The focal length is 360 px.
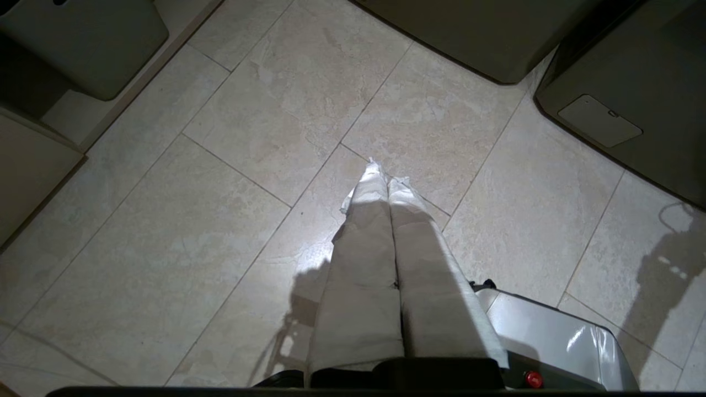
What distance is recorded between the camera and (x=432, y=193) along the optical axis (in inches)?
37.69

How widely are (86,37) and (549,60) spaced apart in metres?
1.183

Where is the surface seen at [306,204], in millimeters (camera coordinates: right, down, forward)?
(-115, 6, 934)

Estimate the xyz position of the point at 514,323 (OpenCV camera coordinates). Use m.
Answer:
(0.290, 0.217, 0.634)

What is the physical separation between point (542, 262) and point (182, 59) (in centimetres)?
111.8

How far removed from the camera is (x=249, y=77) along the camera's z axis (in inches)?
39.55

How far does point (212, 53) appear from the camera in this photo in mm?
1013

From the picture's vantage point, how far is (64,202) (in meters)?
0.897

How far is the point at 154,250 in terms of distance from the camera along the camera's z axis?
88.6cm

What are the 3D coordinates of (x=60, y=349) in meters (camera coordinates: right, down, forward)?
(-0.674, 0.344, 0.829)

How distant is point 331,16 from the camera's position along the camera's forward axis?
3.503 feet

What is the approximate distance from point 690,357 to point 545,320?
601mm

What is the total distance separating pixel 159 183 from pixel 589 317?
45.42 inches

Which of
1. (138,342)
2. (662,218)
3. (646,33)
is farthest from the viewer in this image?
(662,218)

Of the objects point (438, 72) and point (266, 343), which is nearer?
point (266, 343)

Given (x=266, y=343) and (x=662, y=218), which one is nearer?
(x=266, y=343)

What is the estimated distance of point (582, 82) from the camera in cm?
85.3

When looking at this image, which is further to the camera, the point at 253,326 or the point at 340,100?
the point at 340,100

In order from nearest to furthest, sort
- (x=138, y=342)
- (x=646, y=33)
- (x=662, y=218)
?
(x=646, y=33), (x=138, y=342), (x=662, y=218)

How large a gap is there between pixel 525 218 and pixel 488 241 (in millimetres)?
123

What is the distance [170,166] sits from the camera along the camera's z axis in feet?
3.064

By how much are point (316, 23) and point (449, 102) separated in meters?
0.453

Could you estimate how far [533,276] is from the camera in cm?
92.1
